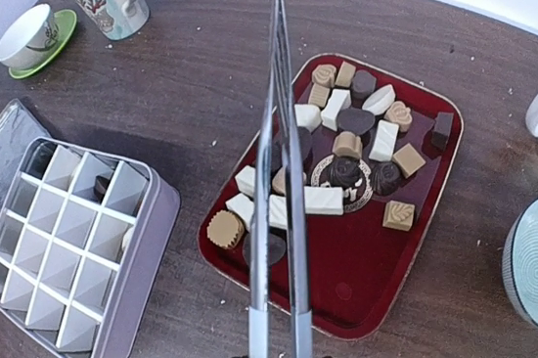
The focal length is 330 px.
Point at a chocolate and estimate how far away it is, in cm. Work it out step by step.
Location: (385, 180)
Opposite edges: (386, 162), (386, 196)
Size in pixels = 196 - 162 = 34 px
Actual size ≈ 2.9 cm
Distance = focal length · actual size / size in pixels = 330 · 2.9 / 34 = 28.1 cm
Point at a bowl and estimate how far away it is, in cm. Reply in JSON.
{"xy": [29, 39], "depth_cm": 34.9}
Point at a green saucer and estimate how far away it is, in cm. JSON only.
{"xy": [67, 17], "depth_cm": 43.4}
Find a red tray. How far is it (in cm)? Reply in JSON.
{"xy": [360, 259], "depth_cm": 26.5}
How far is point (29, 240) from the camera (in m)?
0.267
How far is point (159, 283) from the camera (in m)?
0.280
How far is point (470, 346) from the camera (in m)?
0.226
